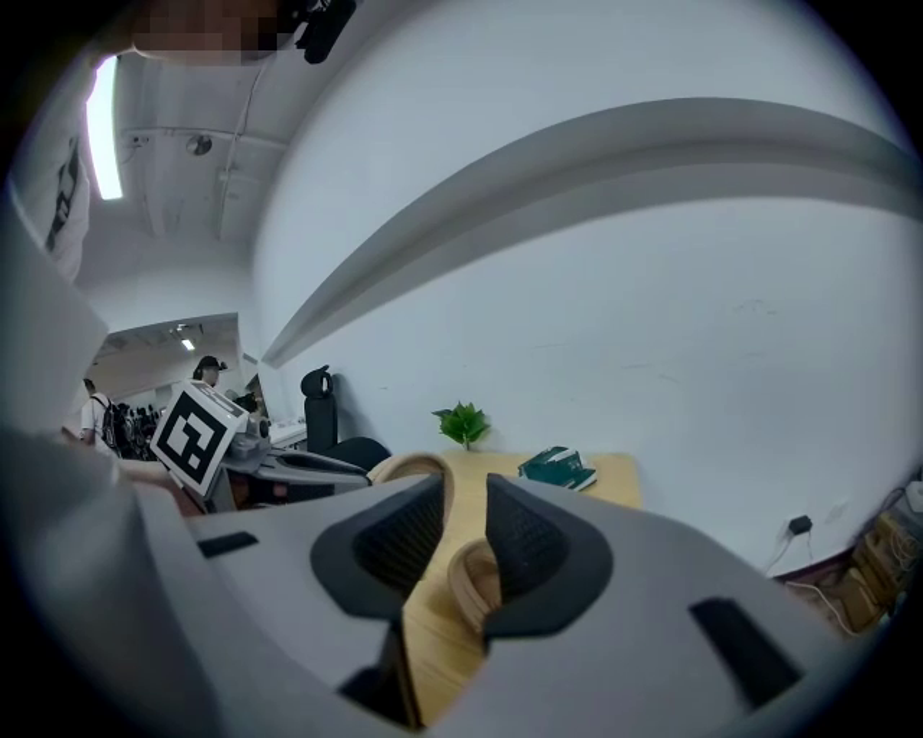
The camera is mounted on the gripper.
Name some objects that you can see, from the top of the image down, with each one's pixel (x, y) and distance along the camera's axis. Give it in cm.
black office chair: [320, 404]; 108.0 cm
green potted plant: [465, 424]; 68.3 cm
beige slipper: [394, 467]; 23.4 cm

